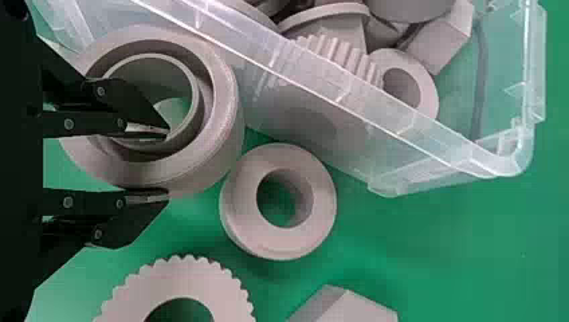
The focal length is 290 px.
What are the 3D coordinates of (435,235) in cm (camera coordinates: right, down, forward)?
(17.3, 8.3, 33.4)

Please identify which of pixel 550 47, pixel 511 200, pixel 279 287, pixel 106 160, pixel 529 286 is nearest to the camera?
pixel 106 160

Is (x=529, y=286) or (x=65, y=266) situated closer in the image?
(x=65, y=266)

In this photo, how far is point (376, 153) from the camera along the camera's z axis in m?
0.250

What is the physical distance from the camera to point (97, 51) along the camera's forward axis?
0.149m

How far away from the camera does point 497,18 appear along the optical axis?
0.961 ft

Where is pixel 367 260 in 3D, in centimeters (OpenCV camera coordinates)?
(8.4, 10.1, 29.9)

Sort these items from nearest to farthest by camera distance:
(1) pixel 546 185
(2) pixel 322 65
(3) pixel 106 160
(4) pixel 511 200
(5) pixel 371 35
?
(3) pixel 106 160 → (2) pixel 322 65 → (5) pixel 371 35 → (4) pixel 511 200 → (1) pixel 546 185

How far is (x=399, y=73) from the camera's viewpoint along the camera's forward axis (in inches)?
12.51

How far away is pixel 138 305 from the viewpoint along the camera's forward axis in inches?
7.37

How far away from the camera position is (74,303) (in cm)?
21.8

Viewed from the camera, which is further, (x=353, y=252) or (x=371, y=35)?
(x=371, y=35)

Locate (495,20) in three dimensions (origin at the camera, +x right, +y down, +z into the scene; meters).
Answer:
(0.214, -0.146, 0.292)

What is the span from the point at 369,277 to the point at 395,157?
132mm

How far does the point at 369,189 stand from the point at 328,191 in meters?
0.079

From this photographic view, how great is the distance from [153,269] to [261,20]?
0.642 feet

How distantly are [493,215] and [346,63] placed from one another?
0.996ft

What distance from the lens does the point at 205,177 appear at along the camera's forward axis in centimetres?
15.7

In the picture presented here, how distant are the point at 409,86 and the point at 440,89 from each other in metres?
0.040

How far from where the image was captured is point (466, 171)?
20.3 cm

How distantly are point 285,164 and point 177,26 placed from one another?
12.9 cm

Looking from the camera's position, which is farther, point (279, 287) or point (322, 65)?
point (279, 287)

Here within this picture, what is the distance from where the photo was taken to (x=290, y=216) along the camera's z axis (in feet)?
0.928
